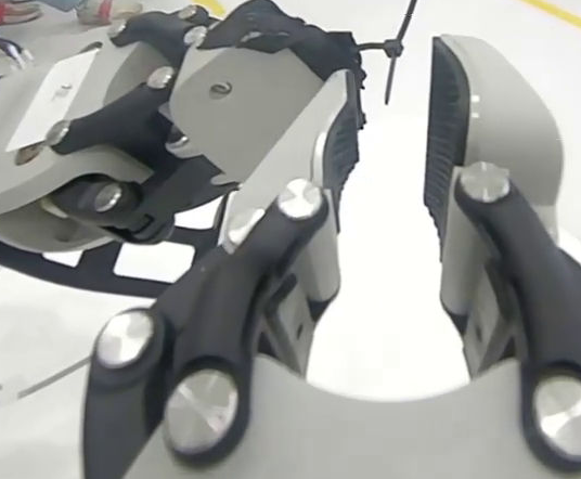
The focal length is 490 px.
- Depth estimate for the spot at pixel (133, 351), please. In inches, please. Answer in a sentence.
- Measured from the camera, the spot at pixel (133, 351) is 3.1 inches away.
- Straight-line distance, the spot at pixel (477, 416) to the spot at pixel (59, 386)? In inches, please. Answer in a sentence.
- The direct distance between the spot at pixel (477, 416) and the spot at pixel (59, 386) works out to 15.4 inches.
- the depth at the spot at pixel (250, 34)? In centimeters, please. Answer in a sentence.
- Along the camera's viewing axis, the spot at pixel (250, 34) is 11.6 centimeters out.
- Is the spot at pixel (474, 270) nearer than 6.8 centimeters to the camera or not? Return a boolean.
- False
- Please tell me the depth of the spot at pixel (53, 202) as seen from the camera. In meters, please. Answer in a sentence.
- Looking through the camera, the spot at pixel (53, 202) is about 0.160 meters away.
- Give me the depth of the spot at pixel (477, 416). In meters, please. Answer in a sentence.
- In this image, the depth of the spot at pixel (477, 416) is roughly 0.064 meters.
